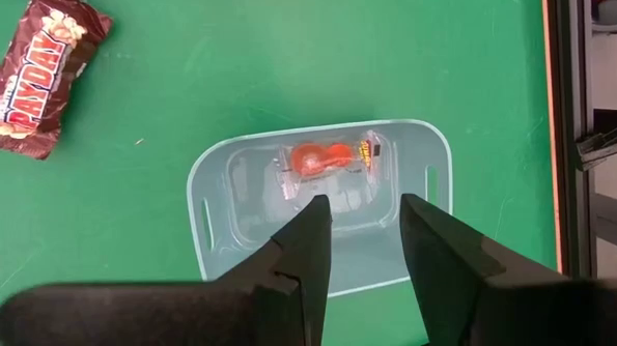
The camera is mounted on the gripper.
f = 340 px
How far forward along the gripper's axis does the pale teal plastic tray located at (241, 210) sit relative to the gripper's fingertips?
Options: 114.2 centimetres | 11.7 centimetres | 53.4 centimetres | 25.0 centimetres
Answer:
11.7 centimetres
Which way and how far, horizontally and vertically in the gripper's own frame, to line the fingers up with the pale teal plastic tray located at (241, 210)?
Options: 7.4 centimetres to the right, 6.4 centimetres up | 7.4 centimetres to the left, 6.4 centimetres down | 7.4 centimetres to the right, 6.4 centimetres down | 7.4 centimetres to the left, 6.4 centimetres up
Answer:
7.4 centimetres to the left, 6.4 centimetres down
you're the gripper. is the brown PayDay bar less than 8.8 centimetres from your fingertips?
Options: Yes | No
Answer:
No
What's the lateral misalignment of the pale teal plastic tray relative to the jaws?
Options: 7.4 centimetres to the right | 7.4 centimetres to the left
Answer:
7.4 centimetres to the left
